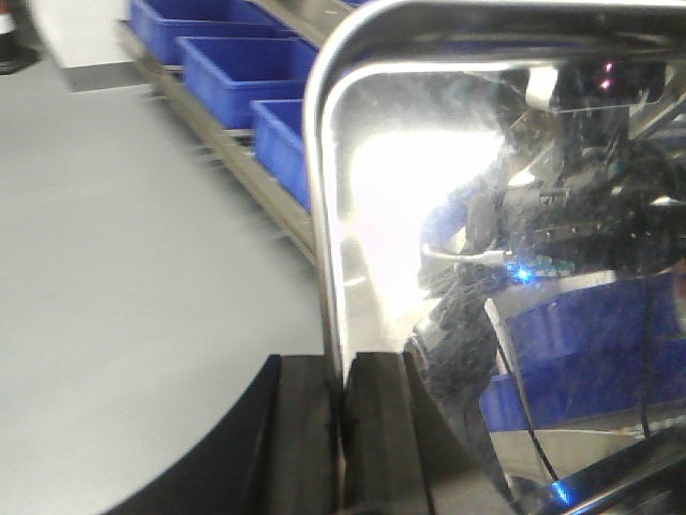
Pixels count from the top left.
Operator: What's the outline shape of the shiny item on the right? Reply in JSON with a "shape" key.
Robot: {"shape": "rectangle with rounded corners"}
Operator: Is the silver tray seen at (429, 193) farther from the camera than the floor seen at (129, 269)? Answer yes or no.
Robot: No
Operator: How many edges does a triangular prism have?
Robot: nine edges
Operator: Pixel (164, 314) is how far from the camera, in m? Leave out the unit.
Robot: 1.43
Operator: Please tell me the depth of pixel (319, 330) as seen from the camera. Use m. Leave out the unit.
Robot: 1.51
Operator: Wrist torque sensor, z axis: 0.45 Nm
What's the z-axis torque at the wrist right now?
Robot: The wrist z-axis torque is 0.45 Nm.
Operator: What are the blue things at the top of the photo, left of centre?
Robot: blue plastic bins
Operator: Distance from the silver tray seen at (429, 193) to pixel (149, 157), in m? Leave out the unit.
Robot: 2.05
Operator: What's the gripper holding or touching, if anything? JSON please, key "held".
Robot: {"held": "shiny silver metal tray"}
